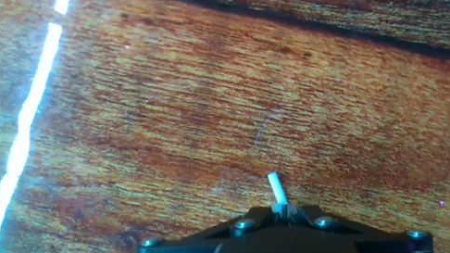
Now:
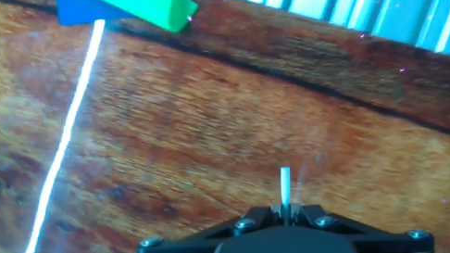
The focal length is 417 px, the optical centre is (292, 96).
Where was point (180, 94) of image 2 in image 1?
[221, 75]
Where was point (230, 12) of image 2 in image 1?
out of view
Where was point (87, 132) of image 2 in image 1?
[73, 147]
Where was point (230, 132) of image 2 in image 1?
[303, 125]
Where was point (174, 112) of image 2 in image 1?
[214, 104]
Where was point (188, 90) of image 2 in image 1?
[234, 69]
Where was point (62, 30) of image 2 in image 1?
out of view
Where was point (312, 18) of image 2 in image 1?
out of view
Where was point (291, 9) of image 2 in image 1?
out of view
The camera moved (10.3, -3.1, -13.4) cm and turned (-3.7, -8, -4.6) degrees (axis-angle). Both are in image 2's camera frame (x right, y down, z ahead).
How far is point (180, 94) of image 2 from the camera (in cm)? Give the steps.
Same point in image 1: (221, 75)
Lens distortion: small
With the camera's turn undone = (221, 75) rotated by (3.7, 8, 4.6) degrees = (283, 45)
Shift in x = 283 - 180 = 103 px
Pixels from centre = 283 - 292 = -9 px
Depth = (focal length × move right - pixels from centre × move ahead) / shift = (417 × 10.3 - (-9) × (-13.4)) / 103 = (4295.1 - 120.6) / 103 = 4174.5 / 103 = 40.5 cm
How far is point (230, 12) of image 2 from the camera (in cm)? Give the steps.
Same point in image 1: out of view, so can't triangulate
Estimated depth ≈ 39.2 cm
